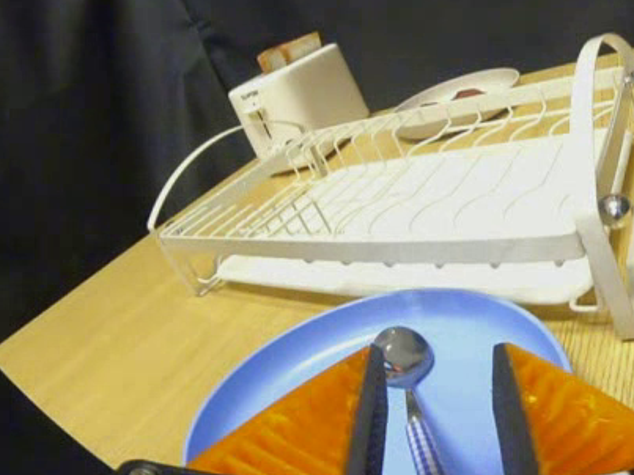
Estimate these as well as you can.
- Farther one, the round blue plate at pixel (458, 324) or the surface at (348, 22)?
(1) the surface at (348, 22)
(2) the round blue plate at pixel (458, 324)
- (1) the surface at (348, 22)
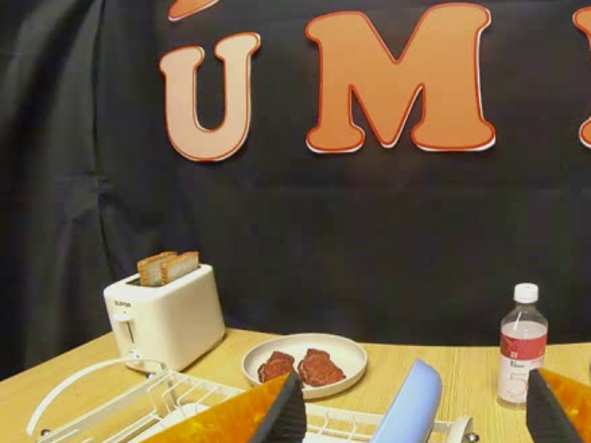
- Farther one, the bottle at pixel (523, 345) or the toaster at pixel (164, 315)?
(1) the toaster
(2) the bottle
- (1) the toaster
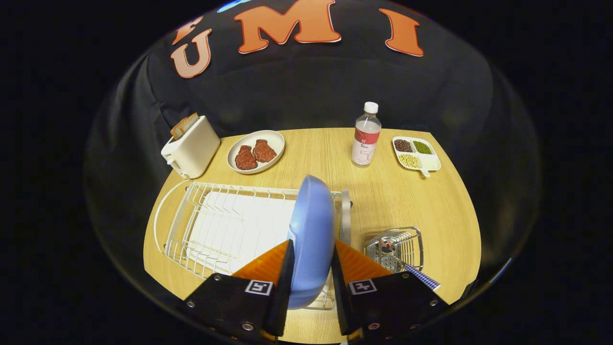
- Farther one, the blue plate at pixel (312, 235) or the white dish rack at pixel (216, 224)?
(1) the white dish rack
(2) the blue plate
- (1) the white dish rack
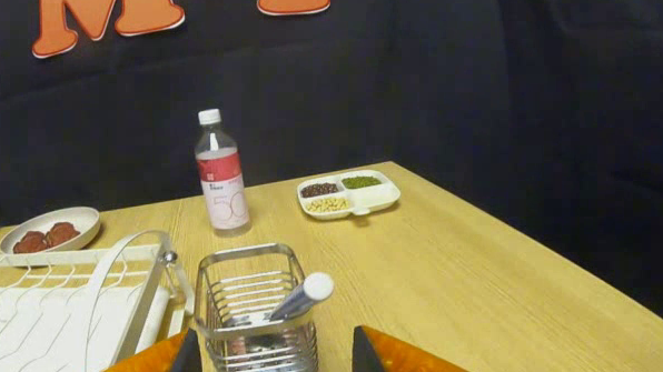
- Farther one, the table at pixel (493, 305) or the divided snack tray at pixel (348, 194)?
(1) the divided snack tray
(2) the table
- (1) the divided snack tray
